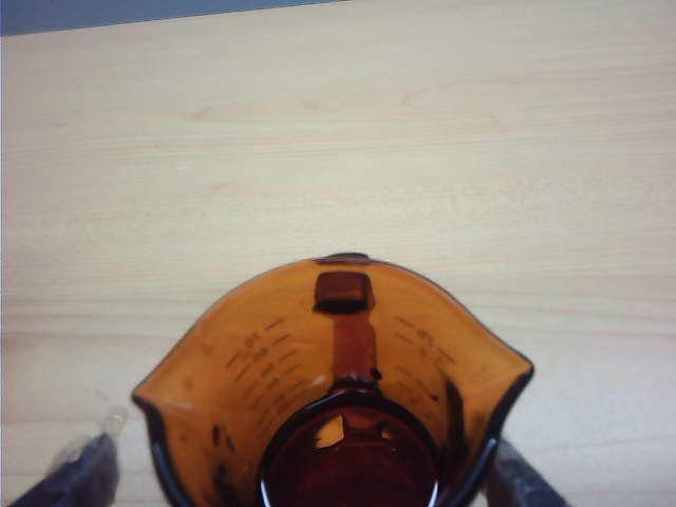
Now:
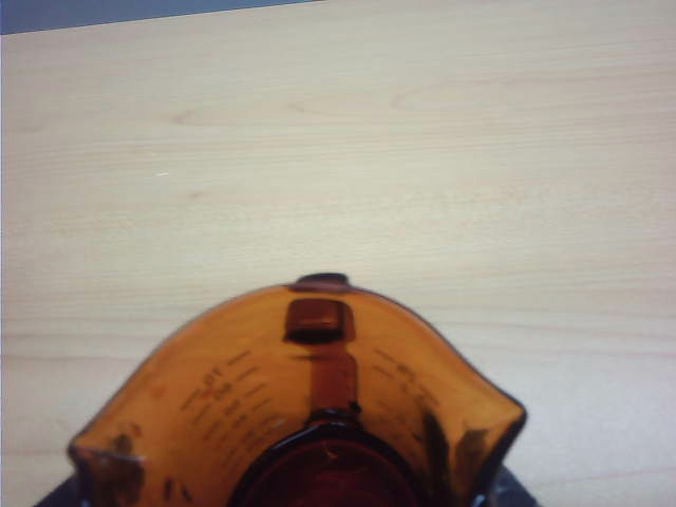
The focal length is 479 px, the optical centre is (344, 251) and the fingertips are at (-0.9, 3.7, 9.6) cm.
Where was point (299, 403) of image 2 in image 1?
[324, 370]
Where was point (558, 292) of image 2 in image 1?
[562, 277]
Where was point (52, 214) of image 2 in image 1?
[80, 205]
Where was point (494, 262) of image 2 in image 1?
[502, 250]
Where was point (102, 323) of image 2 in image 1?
[134, 304]
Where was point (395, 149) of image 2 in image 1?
[406, 145]
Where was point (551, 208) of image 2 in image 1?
[556, 200]
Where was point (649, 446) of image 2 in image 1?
[648, 416]
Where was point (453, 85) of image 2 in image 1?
[460, 84]
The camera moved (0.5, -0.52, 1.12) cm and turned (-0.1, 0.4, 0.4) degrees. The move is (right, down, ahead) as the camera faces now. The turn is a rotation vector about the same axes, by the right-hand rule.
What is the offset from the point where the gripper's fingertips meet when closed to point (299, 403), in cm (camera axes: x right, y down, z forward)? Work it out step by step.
Match in image 1: (324, 370)
Lens distortion: small
Without the rotation = (324, 370) rotated by (0.1, -0.4, -0.4) degrees = (321, 369)
Disparity in y = 369 - 403 = -34 px
Pixels from centre = 369 - 251 = 118 px
Depth = (focal length * move down - pixels from centre * move ahead) / disparity = (479 * (-0.52) - 118 * 1.12) / (-34) = (-249.08 - 132.16) / (-34) = -381.24 / (-34) = 11.2 cm
Right of the camera = (x - centre x) * depth / focal length = (299 - 344) * 11.2 / 479 = -1.1 cm
Down from the camera = (y - centre y) * depth / focal length = (403 - 251) * 11.2 / 479 = 3.6 cm
From the fingertips = (right, down, depth) - fingertips = (-1.1, 3.6, 11.2) - (-0.9, 3.7, 9.6) = (-0.2, -0.1, 1.6) cm
Between the fingers? maybe
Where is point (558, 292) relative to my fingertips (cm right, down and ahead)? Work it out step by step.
Match in image 1: (562, 277)
Lens distortion: small
Without the rotation = (562, 277) rotated by (0.1, -0.4, -0.4) degrees = (558, 275)
Disparity in y = 275 - 292 = -17 px
Pixels from centre = 275 - 251 = 24 px
Depth = (focal length * move down - pixels from centre * move ahead) / disparity = (479 * (-0.52) - 24 * 1.12) / (-17) = (-249.08 - 26.88) / (-17) = -275.96 / (-17) = 16.2 cm
Right of the camera = (x - centre x) * depth / focal length = (558 - 344) * 16.2 / 479 = 7.2 cm
Down from the camera = (y - centre y) * depth / focal length = (292 - 251) * 16.2 / 479 = 1.4 cm
From the fingertips = (right, down, depth) - fingertips = (7.2, 1.4, 16.2) - (-0.9, 3.7, 9.6) = (8.1, -2.3, 6.6) cm
Between the fingers? no
